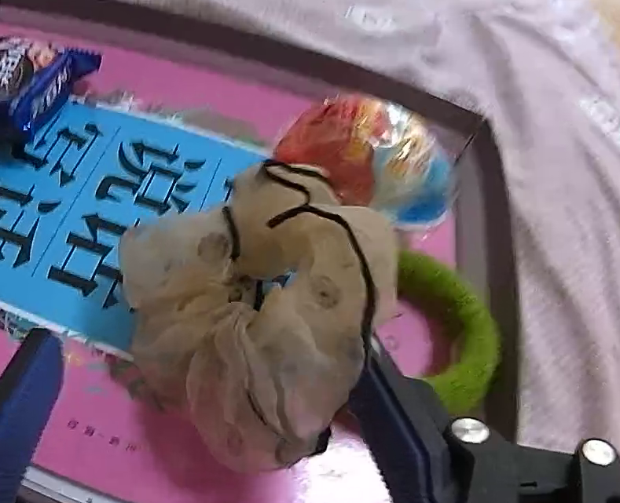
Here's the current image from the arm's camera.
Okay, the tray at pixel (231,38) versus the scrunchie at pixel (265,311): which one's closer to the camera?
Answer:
The scrunchie
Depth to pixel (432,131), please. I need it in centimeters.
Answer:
About 25.5 cm
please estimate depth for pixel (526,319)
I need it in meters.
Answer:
About 0.217 m
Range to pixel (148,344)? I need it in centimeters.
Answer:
About 13.6 cm
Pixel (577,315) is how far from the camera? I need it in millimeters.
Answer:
About 223 mm
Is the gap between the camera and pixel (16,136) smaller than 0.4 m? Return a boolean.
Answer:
True
